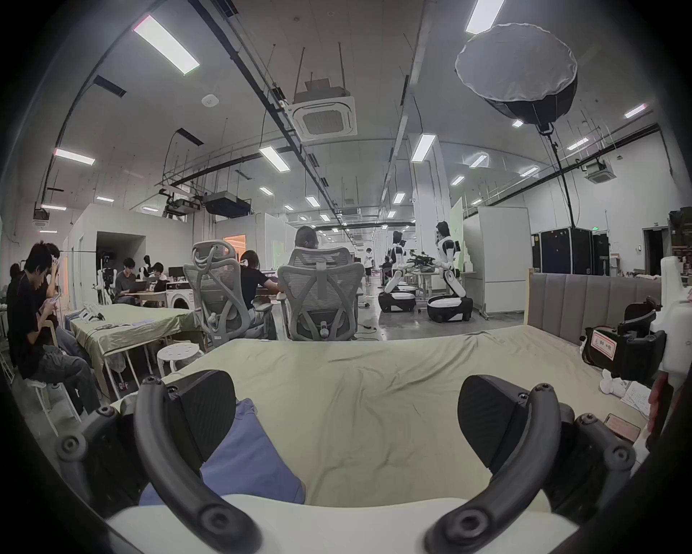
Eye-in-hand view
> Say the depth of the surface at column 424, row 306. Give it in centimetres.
It's roughly 383.4 centimetres from the lens.
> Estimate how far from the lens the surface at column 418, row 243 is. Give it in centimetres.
584.0 centimetres.
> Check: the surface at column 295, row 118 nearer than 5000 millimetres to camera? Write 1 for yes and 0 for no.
1
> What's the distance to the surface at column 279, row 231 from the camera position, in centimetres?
About 723.0 centimetres from the camera.
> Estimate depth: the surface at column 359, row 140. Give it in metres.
Depth: 5.531 metres.
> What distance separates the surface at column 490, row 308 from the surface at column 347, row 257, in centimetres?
Roughly 283.8 centimetres.
